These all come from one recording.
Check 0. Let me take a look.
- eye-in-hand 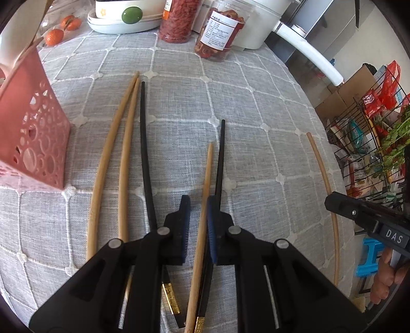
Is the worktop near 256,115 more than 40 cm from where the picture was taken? No
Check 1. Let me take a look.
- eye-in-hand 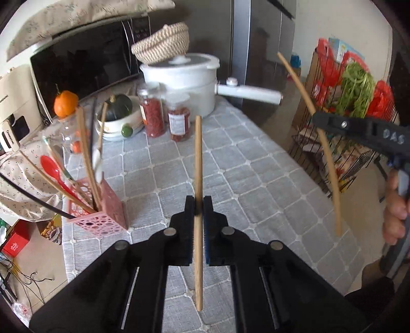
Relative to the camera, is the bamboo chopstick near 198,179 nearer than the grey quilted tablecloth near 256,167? Yes
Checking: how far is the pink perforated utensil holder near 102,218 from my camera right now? That's 19.1 cm.
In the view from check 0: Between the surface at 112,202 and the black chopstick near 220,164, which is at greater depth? The black chopstick near 220,164, I'd say.
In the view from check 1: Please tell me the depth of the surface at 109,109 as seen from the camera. Depth: 37.2 cm.
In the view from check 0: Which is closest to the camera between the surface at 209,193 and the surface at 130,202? The surface at 130,202, I think.
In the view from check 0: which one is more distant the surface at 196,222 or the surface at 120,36 The surface at 120,36, by depth.
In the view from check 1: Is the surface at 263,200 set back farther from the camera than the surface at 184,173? No
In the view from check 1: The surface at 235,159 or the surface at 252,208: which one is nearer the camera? Going with the surface at 252,208.
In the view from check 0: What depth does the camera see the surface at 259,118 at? The surface at 259,118 sits about 19.0 cm away.
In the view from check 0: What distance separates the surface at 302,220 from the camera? Estimated at 15.1 cm.
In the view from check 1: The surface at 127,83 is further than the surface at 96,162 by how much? I'd say 33.9 cm.
